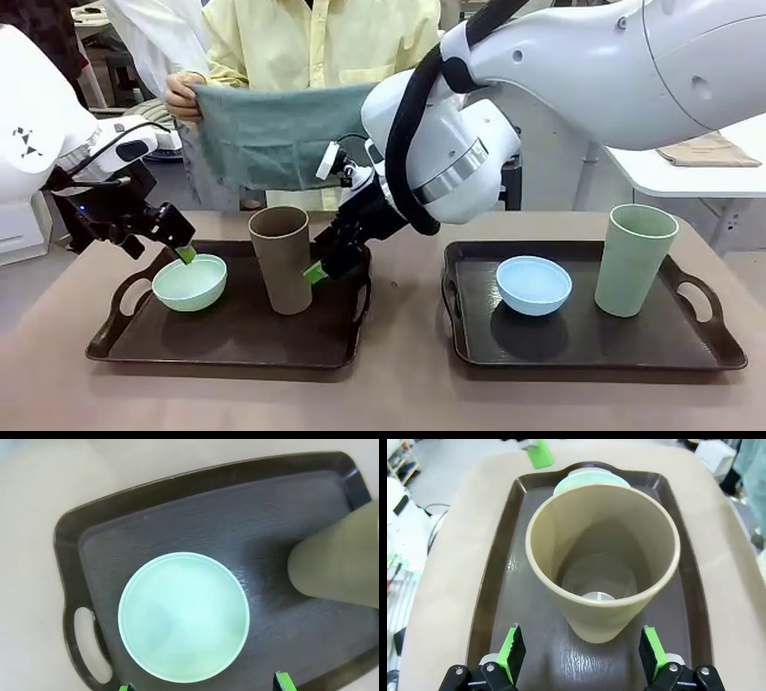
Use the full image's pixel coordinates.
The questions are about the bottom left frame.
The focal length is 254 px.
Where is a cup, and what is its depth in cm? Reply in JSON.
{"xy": [355, 569], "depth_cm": 16.4}
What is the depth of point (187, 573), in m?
0.25
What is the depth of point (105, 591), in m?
0.26
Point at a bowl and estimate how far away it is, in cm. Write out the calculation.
Position in the image: (184, 617)
Edge pixels: (184, 552), (184, 682)
Size in the image = 682 - 552 = 130 px
Real size ≈ 12.9 cm
Depth = focal length * real size / size in the image = 254 * 12.9 / 130 = 25.2 cm
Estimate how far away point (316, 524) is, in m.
0.30
